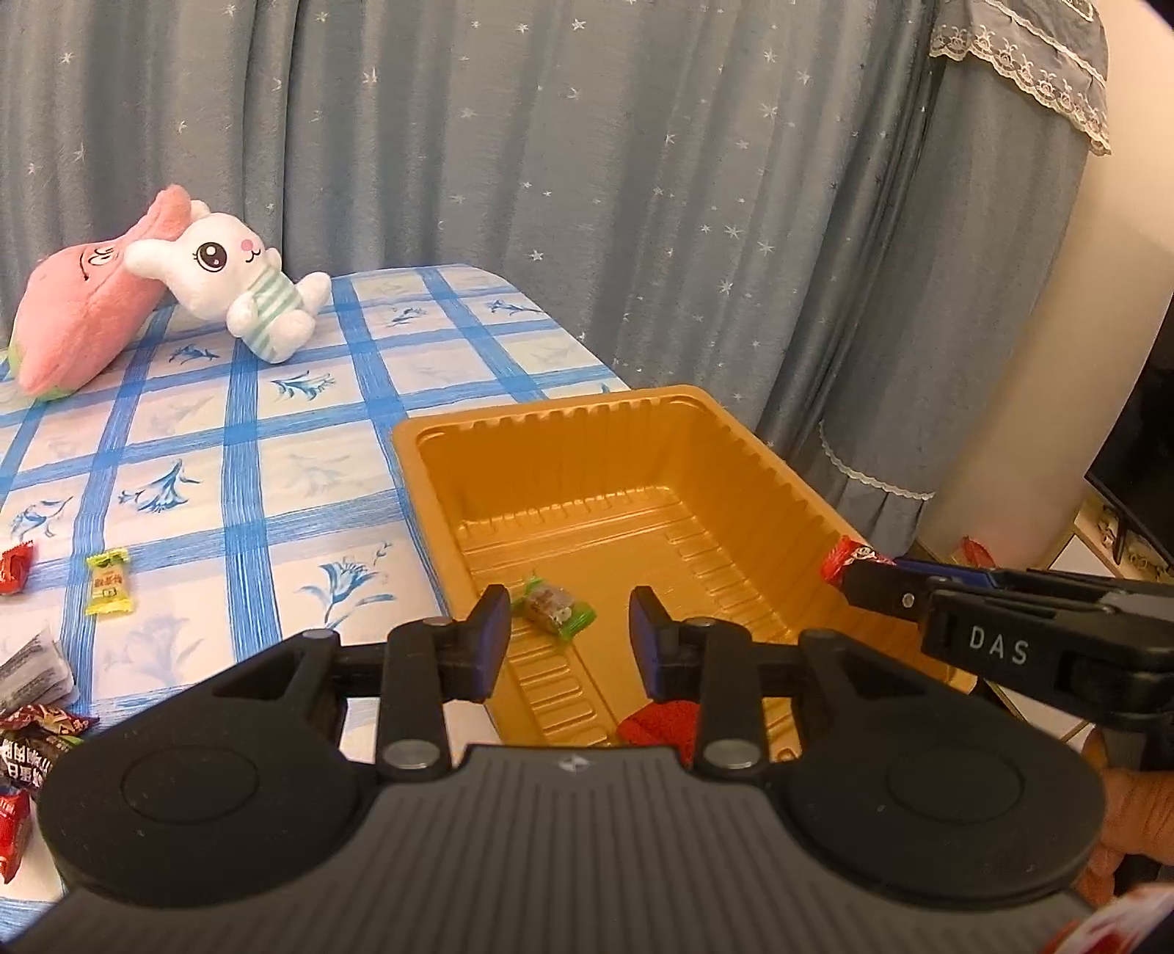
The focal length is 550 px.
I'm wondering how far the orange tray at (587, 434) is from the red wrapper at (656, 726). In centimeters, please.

18.7

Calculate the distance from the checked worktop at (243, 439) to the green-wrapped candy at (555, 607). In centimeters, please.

26.4

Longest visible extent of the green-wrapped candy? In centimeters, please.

3.9

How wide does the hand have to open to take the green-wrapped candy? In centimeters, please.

2.4

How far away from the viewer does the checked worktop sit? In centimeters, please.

35.3

